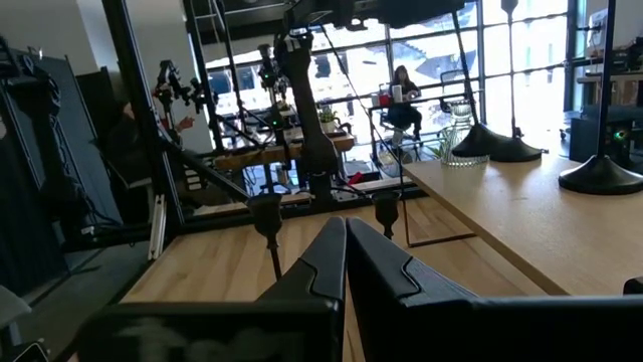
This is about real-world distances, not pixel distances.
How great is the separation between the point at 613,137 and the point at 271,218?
12.254 ft

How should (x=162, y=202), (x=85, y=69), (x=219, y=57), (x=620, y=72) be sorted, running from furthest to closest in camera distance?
(x=219, y=57) > (x=85, y=69) > (x=620, y=72) > (x=162, y=202)

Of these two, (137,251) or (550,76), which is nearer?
(137,251)

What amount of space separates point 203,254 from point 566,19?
4.43 metres

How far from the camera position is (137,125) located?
2.361 ft

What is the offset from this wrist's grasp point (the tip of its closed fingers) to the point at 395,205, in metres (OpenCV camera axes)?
(0.067, 0.009, 0.230)

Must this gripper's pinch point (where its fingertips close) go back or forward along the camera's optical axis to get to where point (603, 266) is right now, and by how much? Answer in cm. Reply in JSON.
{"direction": "forward", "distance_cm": 9.8}

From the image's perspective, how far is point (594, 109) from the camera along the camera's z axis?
3.17 m

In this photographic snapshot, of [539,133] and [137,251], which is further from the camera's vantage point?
[539,133]

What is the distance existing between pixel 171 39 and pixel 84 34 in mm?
814

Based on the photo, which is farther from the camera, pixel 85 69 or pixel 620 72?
pixel 85 69

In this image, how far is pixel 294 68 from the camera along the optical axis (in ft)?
2.44

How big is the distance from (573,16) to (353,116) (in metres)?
2.56

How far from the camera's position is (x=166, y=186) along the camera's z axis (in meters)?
0.75

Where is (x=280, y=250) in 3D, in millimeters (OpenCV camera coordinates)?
(-76, 138, 626)

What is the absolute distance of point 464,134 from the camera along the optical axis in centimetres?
48.5

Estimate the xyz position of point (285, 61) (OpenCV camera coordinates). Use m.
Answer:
(-0.079, -0.267, 0.742)

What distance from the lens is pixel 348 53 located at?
4087mm

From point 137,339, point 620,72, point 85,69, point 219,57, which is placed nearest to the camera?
point 137,339

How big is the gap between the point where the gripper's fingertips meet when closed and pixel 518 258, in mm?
190

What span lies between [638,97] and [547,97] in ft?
2.45

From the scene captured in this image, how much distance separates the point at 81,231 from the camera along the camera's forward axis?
2.530 feet

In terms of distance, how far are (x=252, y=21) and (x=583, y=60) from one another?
3819 millimetres

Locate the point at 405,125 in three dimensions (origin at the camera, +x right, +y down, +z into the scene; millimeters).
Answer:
(1020, -646, 3913)

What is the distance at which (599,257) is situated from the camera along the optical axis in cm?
21.8

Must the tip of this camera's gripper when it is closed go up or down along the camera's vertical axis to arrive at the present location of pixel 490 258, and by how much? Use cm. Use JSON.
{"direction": "down", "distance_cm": 10.2}

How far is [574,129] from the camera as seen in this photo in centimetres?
310.7
